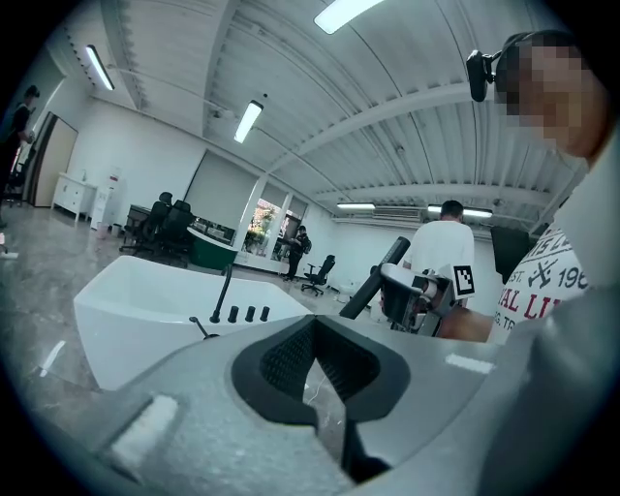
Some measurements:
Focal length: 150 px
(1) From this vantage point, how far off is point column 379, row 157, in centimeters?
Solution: 209.0 cm
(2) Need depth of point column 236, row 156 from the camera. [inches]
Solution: 124.5 in
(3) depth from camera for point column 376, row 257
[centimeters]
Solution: 415.1 cm
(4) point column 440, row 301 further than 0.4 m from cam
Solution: Nope
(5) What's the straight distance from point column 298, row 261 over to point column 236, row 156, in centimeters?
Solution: 335.4 cm
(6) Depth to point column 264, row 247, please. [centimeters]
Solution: 428.5 cm
